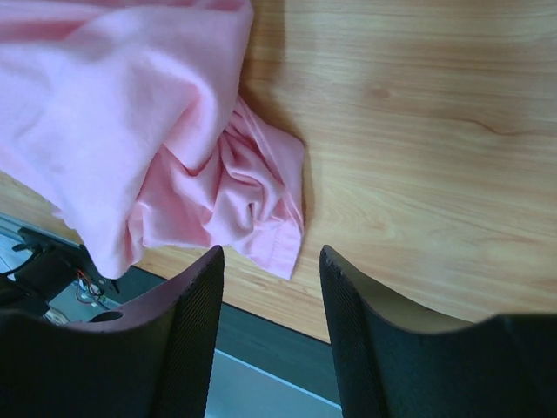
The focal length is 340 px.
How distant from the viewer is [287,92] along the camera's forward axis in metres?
0.198

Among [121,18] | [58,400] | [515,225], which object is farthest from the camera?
[515,225]

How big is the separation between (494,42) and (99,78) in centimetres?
18.0

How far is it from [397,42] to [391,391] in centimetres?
15.1

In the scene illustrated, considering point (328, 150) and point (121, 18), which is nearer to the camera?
point (121, 18)

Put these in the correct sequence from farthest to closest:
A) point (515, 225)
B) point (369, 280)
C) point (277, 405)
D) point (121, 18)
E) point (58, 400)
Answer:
1. point (277, 405)
2. point (515, 225)
3. point (121, 18)
4. point (369, 280)
5. point (58, 400)

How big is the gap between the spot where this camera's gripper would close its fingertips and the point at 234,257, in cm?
18.4

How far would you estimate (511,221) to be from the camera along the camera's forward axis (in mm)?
184

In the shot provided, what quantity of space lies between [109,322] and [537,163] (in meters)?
0.192

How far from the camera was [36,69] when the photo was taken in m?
0.176

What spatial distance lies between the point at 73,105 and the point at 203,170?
0.245ft

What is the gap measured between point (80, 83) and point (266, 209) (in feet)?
0.407

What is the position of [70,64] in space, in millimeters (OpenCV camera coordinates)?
(-102, -72, 167)

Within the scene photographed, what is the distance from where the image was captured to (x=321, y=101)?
19.2 centimetres

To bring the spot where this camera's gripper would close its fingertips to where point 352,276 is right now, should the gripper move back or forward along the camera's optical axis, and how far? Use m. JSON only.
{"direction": "back", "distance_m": 0.043}

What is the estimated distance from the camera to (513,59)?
0.465ft

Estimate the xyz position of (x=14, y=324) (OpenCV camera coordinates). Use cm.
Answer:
(-2.7, 1.2, 3.4)

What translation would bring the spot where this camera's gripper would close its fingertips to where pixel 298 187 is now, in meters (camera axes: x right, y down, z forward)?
(0.017, -0.033, 0.075)

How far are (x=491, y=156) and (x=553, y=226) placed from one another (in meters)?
0.053

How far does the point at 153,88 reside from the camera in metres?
0.165

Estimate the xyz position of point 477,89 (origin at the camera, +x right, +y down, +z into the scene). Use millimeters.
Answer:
(94, -55, 154)

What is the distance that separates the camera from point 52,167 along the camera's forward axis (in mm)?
199

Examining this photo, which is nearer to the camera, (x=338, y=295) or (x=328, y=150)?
(x=338, y=295)

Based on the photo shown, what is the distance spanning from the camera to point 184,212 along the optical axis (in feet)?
0.710

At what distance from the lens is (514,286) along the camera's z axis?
0.207 m

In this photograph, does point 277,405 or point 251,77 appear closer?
point 251,77

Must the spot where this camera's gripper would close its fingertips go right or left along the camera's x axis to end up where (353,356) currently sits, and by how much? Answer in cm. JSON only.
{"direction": "right", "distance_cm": 2.2}
